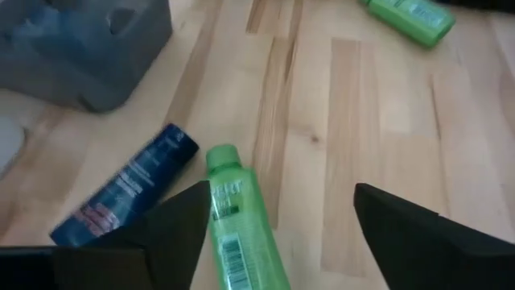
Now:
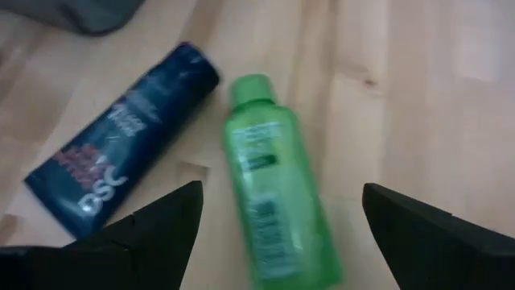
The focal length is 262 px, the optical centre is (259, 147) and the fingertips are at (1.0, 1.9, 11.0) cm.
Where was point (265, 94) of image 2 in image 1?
[232, 159]
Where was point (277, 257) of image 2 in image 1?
[240, 281]
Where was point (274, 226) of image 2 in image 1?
[238, 258]
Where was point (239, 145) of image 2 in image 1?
[213, 198]
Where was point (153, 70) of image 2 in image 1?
[148, 147]
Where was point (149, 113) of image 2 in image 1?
[146, 179]
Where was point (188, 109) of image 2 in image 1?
[175, 173]
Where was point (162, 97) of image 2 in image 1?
[155, 166]
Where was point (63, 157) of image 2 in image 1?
[82, 215]
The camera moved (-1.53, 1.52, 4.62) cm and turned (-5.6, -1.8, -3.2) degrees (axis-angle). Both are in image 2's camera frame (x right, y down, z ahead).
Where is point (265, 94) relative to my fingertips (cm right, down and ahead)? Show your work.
Same point in image 1: (232, 159)
Lens distortion: small
Without the rotation = (232, 159) rotated by (5.6, 1.8, 3.2) degrees = (240, 132)
Parallax in y = 132 - 94 = 38 px
Pixels from centre = 132 - 147 = -15 px
Depth = (focal length * move down - pixels from centre * move ahead) / parallax = (262 * 1.52 - (-15) * 4.62) / 38 = (398.24 - (-69.3)) / 38 = 467.54 / 38 = 12.3 cm
Right of the camera = (x - centre x) * depth / focal length = (265 - 259) * 12.3 / 262 = 0.3 cm
Down from the camera = (y - centre y) * depth / focal length = (94 - 147) * 12.3 / 262 = -2.5 cm
From the fingertips = (right, down, depth) - fingertips = (0.3, -2.5, 12.3) - (1.0, 1.9, 11.0) = (-0.7, -4.4, 1.3) cm
Would the fingertips close on that exact spot? no
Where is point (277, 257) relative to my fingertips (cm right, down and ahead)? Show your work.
Same point in image 1: (240, 281)
Lens distortion: small
Without the rotation = (240, 281) rotated by (5.6, 1.8, 3.2) degrees = (242, 249)
Parallax in x = 242 - 277 = -35 px
Pixels from centre = 242 - 259 = -17 px
Depth = (focal length * move right - pixels from centre * move ahead) / parallax = (262 * (-1.53) - (-17) * 4.62) / (-35) = (-400.86 - (-78.54)) / (-35) = -322.32 / (-35) = 9.2 cm
Right of the camera = (x - centre x) * depth / focal length = (277 - 259) * 9.2 / 262 = 0.6 cm
Down from the camera = (y - centre y) * depth / focal length = (257 - 147) * 9.2 / 262 = 3.9 cm
From the fingertips = (right, down, depth) - fingertips = (0.6, 3.9, 9.2) - (1.0, 1.9, 11.0) = (-0.4, 2.0, -1.8) cm
Would the fingertips close on that exact spot? maybe
